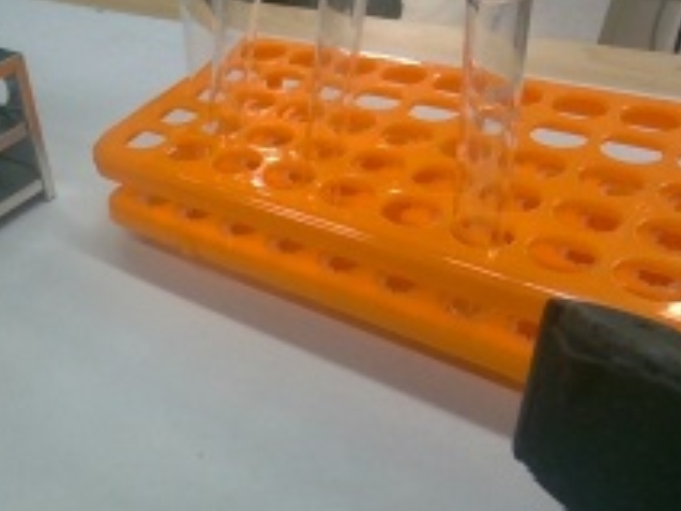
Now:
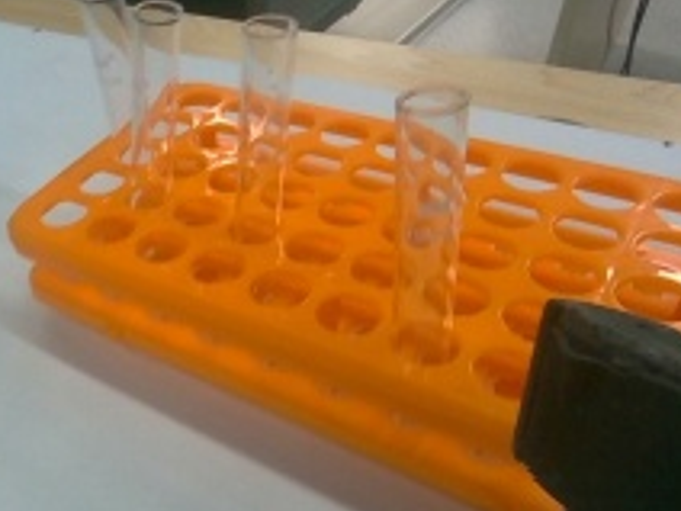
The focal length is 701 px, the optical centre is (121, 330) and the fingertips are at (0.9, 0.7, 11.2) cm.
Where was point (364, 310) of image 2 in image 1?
[426, 207]
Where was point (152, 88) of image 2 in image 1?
[229, 38]
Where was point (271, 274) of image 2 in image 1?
[339, 181]
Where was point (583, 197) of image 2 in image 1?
[628, 125]
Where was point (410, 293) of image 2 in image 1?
[468, 194]
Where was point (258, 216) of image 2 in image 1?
[326, 139]
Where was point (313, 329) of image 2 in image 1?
[378, 222]
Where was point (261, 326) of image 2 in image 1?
[330, 221]
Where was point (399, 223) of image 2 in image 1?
[458, 142]
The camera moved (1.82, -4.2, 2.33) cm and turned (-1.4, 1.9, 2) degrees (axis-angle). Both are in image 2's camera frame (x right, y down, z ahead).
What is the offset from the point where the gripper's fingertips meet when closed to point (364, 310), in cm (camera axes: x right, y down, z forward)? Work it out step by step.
Match in image 1: (426, 207)
Lens distortion: small
Without the rotation = (426, 207) rotated by (1.4, -1.9, -2) degrees = (395, 181)
Shift in y = 181 - 310 = -129 px
Pixels from centre = 181 - 330 = -149 px
Depth = (focal length · move down - pixels from centre · move ahead) / shift = (701 · (-4.2) - (-149) · 2.33) / (-129) = (-2944.2 - (-347.17)) / (-129) = -2597.03 / (-129) = 20.1 cm
Right of the camera = (x - centre x) · depth / focal length = (364 - 121) · 20.1 / 701 = 7.0 cm
Down from the camera = (y - centre y) · depth / focal length = (310 - 330) · 20.1 / 701 = -0.6 cm
From the fingertips = (right, down, depth) - fingertips = (7.0, -0.6, 20.1) - (0.9, 0.7, 11.2) = (6.1, -1.3, 8.9) cm
Would the fingertips close on that exact spot? no
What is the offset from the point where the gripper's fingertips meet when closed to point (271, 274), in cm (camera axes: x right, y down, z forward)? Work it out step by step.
Match in image 1: (339, 181)
Lens distortion: small
Without the rotation = (339, 181) rotated by (1.4, -1.9, -2) degrees = (309, 157)
Shift in y = 157 - 274 = -117 px
Pixels from centre = 157 - 330 = -173 px
Depth = (focal length · move down - pixels from centre · move ahead) / shift = (701 · (-4.2) - (-173) · 2.33) / (-117) = (-2944.2 - (-403.09)) / (-117) = -2541.11 / (-117) = 21.7 cm
Right of the camera = (x - centre x) · depth / focal length = (271 - 121) · 21.7 / 701 = 4.6 cm
Down from the camera = (y - centre y) · depth / focal length = (274 - 330) · 21.7 / 701 = -1.7 cm
From the fingertips = (right, down, depth) - fingertips = (4.6, -1.7, 21.7) - (0.9, 0.7, 11.2) = (3.7, -2.4, 10.5) cm
Would the fingertips close on that exact spot? no
